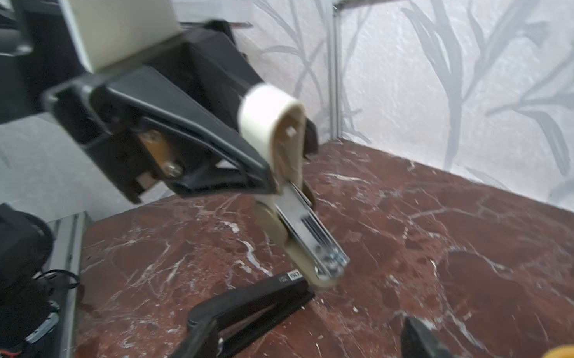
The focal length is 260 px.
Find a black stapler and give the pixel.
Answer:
(254, 304)

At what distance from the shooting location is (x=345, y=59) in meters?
0.81

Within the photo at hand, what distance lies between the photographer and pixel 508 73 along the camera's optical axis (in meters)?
0.47

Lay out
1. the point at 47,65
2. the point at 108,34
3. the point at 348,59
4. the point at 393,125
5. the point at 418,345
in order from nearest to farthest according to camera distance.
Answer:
the point at 418,345
the point at 108,34
the point at 47,65
the point at 393,125
the point at 348,59

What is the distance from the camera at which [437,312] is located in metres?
0.30

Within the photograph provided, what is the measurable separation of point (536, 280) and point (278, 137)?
413 millimetres

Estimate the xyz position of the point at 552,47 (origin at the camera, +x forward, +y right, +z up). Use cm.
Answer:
(41.2, 45.1, 20.9)

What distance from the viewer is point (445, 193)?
1.673ft

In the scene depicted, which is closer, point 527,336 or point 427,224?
point 527,336

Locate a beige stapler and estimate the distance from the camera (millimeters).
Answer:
(270, 114), 94 millimeters

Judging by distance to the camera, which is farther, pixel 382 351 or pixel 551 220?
pixel 551 220

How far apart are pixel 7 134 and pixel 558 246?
949 mm

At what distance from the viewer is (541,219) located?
407mm

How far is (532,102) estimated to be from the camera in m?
0.45

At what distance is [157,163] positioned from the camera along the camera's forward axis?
14.2cm

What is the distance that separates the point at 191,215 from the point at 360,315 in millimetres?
385

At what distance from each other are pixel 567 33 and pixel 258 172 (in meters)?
0.59

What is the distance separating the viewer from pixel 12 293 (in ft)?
1.01

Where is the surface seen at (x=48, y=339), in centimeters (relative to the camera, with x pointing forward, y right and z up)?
(33.1, -27.9, -17.8)
